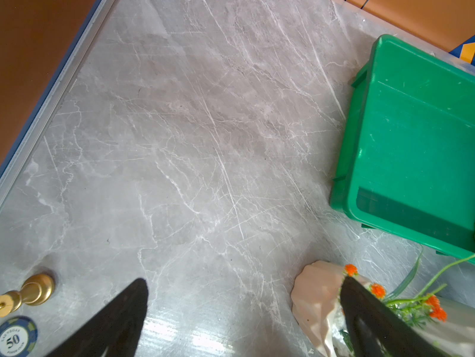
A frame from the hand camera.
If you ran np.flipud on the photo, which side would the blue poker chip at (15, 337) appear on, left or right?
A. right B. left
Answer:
B. left
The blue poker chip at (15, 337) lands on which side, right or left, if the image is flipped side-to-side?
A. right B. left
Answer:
A. right
